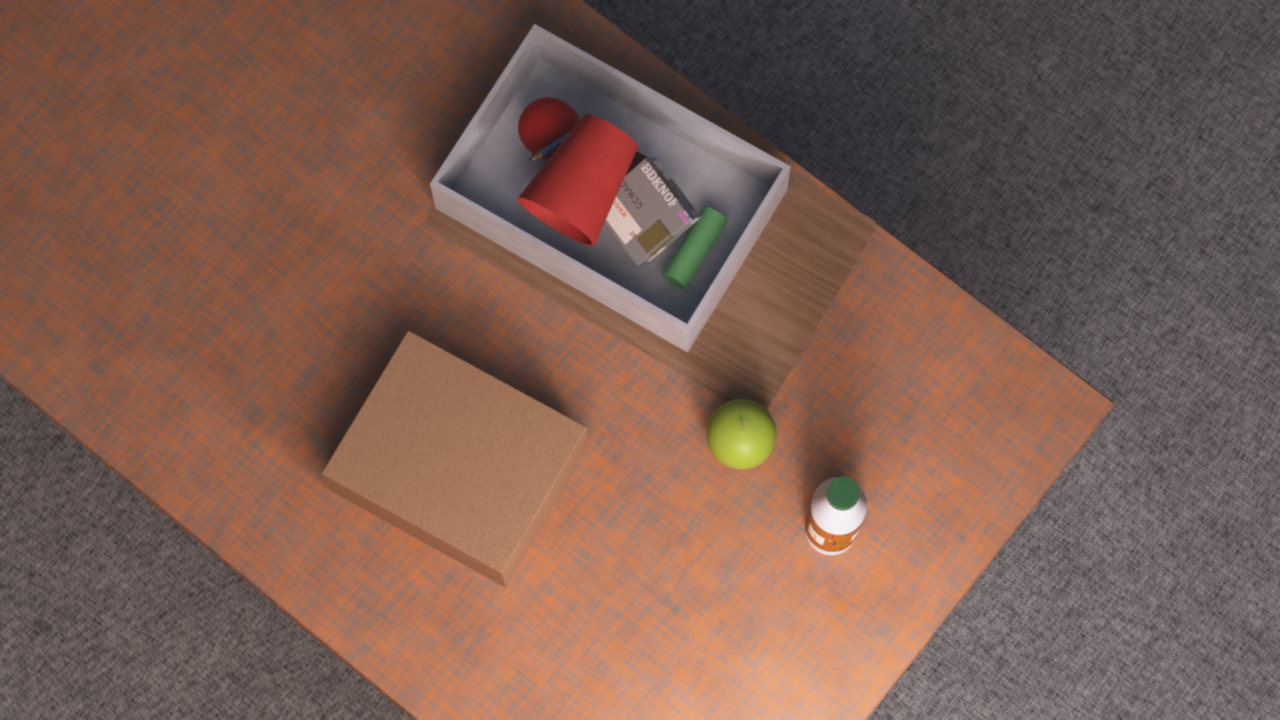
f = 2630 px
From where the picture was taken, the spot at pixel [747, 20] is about 3.40 m away.
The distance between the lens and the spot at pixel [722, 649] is 2.57 m.
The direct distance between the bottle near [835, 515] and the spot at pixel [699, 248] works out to 0.34 m.
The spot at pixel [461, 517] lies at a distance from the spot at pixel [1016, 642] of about 0.93 m.
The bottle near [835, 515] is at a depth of 2.47 m.
